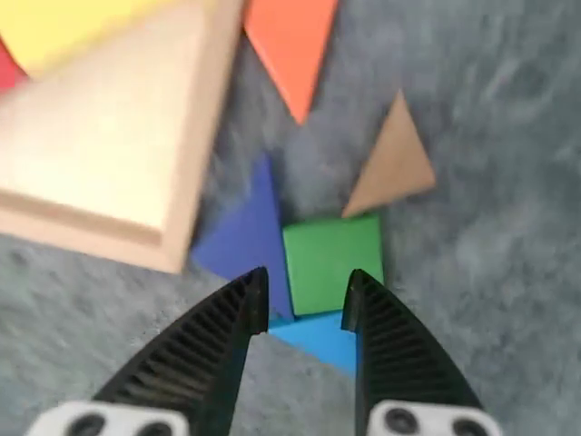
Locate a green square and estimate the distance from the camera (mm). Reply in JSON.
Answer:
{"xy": [333, 253], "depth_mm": 153}

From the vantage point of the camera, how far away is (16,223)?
15.2 centimetres

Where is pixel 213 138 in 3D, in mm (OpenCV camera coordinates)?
(-26, -26, 147)

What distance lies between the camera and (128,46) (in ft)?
0.447

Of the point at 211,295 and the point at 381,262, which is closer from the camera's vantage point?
the point at 211,295

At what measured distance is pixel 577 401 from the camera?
7.17 inches

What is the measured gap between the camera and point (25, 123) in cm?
14.7

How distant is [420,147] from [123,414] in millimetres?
116

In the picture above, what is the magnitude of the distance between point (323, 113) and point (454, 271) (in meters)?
0.080

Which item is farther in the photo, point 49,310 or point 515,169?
point 49,310

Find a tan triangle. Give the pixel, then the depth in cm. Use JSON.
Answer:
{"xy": [392, 163], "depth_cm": 14.2}

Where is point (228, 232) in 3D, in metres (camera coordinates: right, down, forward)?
(-0.021, 0.007, 0.152)

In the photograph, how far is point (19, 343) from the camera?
17.8 cm

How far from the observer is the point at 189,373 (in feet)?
0.279

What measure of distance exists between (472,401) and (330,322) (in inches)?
3.25

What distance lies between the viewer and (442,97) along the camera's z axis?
0.141 metres

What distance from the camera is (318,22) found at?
0.127 meters

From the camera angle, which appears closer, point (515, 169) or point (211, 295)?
point (211, 295)

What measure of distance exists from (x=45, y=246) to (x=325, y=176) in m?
0.113
